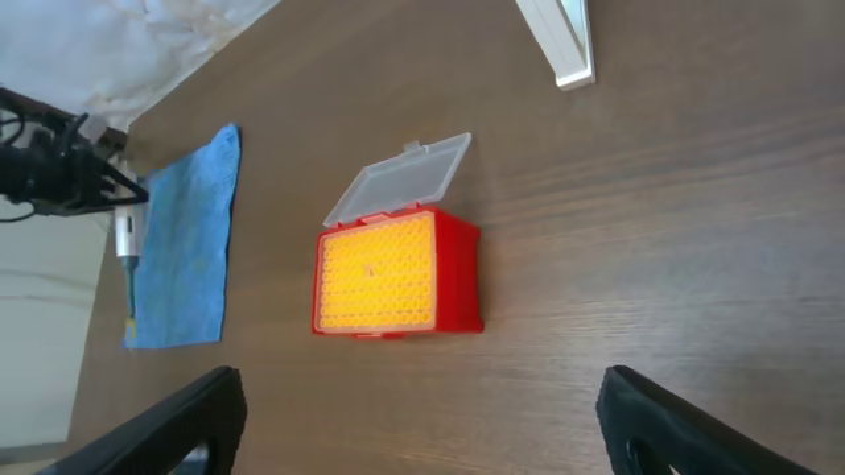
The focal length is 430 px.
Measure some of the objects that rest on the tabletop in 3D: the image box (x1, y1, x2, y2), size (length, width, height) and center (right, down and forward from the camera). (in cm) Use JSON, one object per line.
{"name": "red pipette tip box", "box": [312, 133, 483, 338], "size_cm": [16.3, 12.7, 5.9], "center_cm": [-2.1, -0.3, 34.8]}

